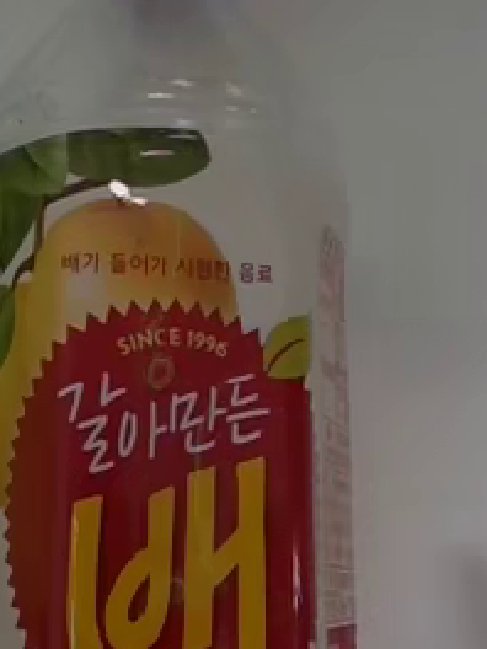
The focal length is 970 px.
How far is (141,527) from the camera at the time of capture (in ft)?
0.430

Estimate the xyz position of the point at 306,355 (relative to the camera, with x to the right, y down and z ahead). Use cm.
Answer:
(0.9, 0.4, 14.3)

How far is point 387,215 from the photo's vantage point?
19.0 cm

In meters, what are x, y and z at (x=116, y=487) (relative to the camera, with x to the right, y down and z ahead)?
(-0.017, 0.022, 0.132)

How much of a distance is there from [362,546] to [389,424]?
0.076 feet

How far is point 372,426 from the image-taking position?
18.4cm

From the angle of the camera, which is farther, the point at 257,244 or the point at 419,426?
the point at 419,426

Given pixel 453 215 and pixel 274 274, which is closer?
pixel 274 274

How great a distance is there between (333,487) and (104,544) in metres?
0.041

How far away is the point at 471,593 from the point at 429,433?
2.9cm

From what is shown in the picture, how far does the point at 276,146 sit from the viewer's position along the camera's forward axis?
5.95 inches

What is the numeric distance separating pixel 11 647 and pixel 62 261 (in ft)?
0.180

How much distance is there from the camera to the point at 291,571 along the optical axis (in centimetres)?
13.5

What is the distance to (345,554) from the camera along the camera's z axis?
0.528 ft

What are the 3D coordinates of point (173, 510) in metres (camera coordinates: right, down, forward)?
(-0.010, 0.025, 0.132)

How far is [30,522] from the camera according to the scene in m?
0.135

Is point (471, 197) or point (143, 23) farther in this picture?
point (471, 197)

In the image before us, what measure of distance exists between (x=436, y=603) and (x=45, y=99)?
0.358 ft

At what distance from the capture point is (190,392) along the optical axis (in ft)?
0.447

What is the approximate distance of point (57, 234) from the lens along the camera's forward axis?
14.1 cm
